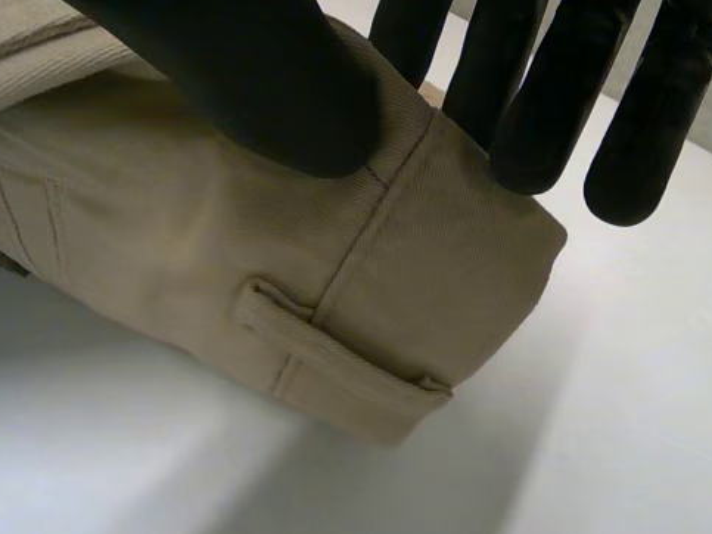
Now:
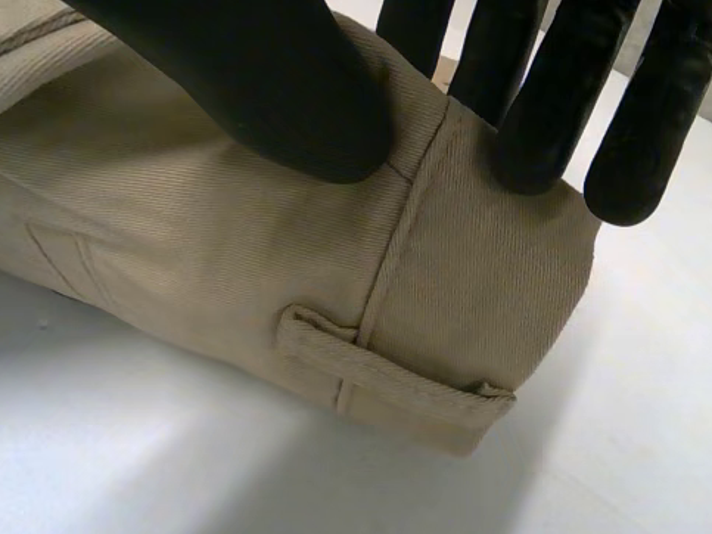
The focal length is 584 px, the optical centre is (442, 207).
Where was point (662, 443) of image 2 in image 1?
[582, 448]
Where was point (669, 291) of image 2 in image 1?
[601, 295]
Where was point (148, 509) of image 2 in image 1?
out of view
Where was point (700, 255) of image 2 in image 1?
[635, 258]
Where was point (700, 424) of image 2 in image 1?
[622, 427]
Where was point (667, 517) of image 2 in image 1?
[582, 520]
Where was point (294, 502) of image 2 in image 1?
[201, 527]
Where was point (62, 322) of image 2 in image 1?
out of view
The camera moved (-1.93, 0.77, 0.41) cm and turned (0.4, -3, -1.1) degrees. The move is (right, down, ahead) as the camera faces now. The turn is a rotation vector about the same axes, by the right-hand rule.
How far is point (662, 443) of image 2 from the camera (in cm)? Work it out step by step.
Same point in image 1: (582, 448)
Lens distortion: small
Without the rotation = (582, 448) rotated by (-0.4, 3, 1.1) degrees = (610, 459)
Disparity in x = 610 - 662 = -52 px
Pixels from centre = 610 - 442 = 168 px
Depth = (focal length * move right - pixels from centre * move ahead) / disparity = (584 * (-1.93) - 168 * 0.41) / (-52) = (-1127.12 - 68.88) / (-52) = -1196 / (-52) = 23.0 cm
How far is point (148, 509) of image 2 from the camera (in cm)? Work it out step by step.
Same point in image 1: out of view, so can't triangulate
Estimated depth: about 14.2 cm
